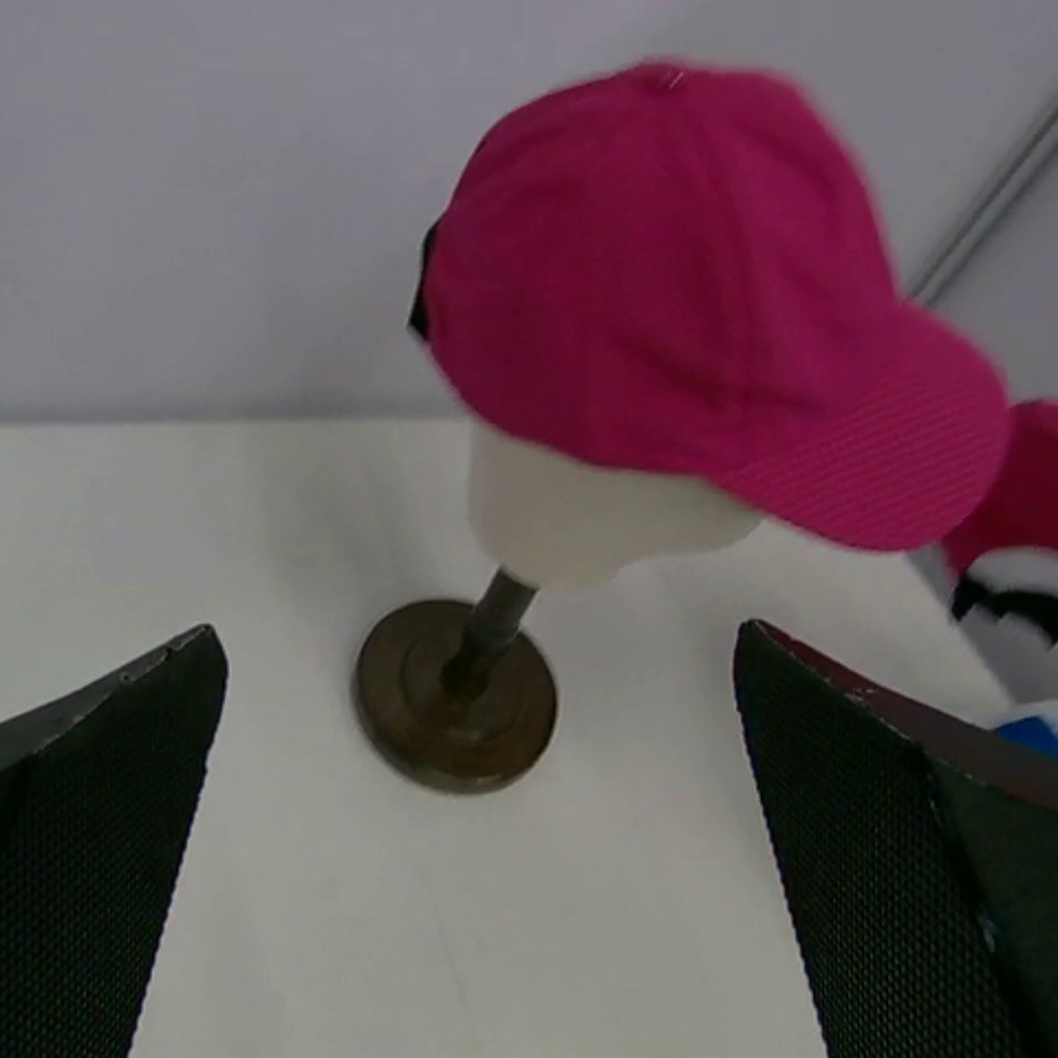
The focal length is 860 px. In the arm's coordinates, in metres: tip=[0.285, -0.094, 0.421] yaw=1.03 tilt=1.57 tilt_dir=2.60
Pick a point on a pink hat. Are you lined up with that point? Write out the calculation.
Pink hat: pixel (662, 296)
Spot straight below the gripper: (254, 1041)
Offset right in the image ~ 0.076 m
Offset up in the image ~ 0.159 m
Image right, in the arm's axes = (cos(yaw), sin(yaw)) = (cos(1.03), sin(1.03)) = (0.515, 0.857)
Image up, in the arm's axes = (-sin(yaw), cos(yaw)) = (-0.857, 0.515)
Move = offset right * image right + offset up * image up = 0.076 * (0.515, 0.857) + 0.159 * (-0.857, 0.515) = (-0.097, 0.147) m
Goal = tip + move = (0.285, -0.094) + (-0.097, 0.147) = (0.188, 0.053) m
Distance to move = sqrt((-0.097)**2 + 0.147**2) = 0.176 m
Lined up (within 0.02 m)? 0.176 >= 0.02, so no
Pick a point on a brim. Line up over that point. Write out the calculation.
Brim: pixel (891, 472)
Spot straight below the gripper: (254, 1041)
Offset right in the image ~ 0.192 m
Offset up in the image ~ 0.147 m
Image right, in the arm's axes = (cos(yaw), sin(yaw)) = (cos(1.03), sin(1.03)) = (0.515, 0.857)
Image up, in the arm's axes = (-sin(yaw), cos(yaw)) = (-0.857, 0.515)
Move = offset right * image right + offset up * image up = 0.192 * (0.515, 0.857) + 0.147 * (-0.857, 0.515) = (-0.027, 0.240) m
Goal = tip + move = (0.285, -0.094) + (-0.027, 0.240) = (0.258, 0.146) m
Distance to move = sqrt((-0.027)**2 + 0.240**2) = 0.242 m
Lined up before the move (within 0.02 m)? 0.242 >= 0.02, so no
